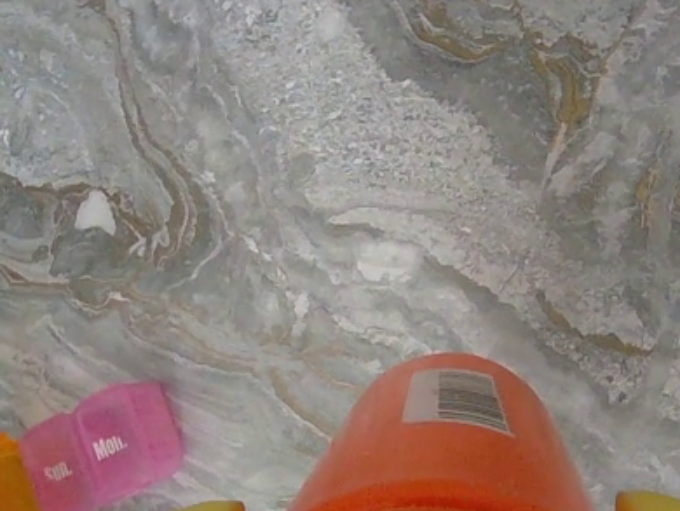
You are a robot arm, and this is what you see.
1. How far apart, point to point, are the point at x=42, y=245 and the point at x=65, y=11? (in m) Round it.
about 0.10 metres
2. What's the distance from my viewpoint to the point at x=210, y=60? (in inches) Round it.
about 11 inches
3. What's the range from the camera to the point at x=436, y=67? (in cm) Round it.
about 24 centimetres
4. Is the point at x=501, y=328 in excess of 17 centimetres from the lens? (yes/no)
yes
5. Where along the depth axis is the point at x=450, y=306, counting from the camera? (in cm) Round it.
about 23 centimetres
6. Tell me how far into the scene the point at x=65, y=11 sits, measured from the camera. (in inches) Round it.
about 12 inches
